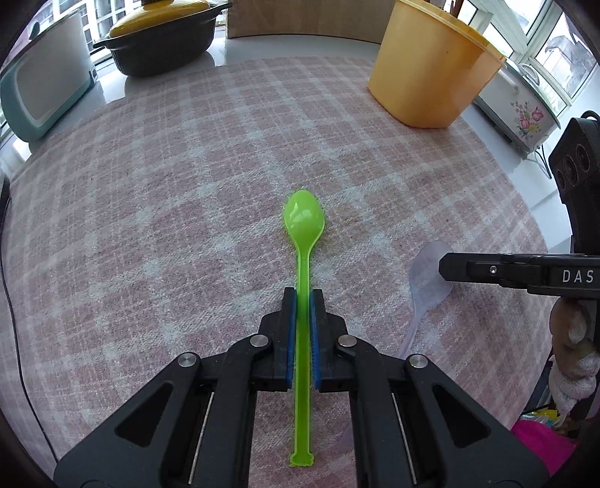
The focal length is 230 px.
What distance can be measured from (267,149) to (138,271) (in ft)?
0.415

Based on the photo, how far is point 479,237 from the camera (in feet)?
0.578

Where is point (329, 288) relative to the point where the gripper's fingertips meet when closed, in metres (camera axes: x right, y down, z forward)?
(0.017, -0.005, 0.004)

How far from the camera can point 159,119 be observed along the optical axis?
166mm

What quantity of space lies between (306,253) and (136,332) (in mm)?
115

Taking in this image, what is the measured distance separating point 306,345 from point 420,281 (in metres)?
0.092

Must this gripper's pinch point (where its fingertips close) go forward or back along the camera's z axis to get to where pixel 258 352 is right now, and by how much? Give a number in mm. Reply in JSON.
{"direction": "back", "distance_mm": 56}

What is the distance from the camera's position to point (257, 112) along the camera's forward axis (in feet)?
0.606

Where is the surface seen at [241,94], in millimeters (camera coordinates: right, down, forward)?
(-59, -142, 194)

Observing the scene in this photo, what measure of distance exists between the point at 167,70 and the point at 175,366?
325 millimetres

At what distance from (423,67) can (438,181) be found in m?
0.115

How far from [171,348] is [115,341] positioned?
4.1cm

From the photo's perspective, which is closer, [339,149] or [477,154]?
[339,149]

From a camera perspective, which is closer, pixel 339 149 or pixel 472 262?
pixel 472 262

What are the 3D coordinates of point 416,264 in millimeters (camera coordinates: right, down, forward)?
(83, 20, 151)

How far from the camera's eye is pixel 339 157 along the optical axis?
0.177 metres

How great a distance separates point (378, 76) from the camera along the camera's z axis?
0.210 meters

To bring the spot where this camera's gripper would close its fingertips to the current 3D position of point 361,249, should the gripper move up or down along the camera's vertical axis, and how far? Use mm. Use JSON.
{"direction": "up", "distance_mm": 27}

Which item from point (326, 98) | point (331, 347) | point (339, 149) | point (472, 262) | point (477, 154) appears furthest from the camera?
point (477, 154)

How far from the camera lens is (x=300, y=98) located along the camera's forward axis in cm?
20.4

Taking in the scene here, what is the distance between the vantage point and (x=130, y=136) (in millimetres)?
153

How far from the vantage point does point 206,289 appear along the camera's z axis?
0.121 metres

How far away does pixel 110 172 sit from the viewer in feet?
0.446

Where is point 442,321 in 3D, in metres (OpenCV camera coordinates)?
(0.103, 0.061, 0.137)

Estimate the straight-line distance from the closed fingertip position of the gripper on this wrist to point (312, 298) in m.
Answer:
0.021

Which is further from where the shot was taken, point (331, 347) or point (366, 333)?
point (366, 333)

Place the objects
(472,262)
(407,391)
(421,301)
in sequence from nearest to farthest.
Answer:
(407,391) → (472,262) → (421,301)
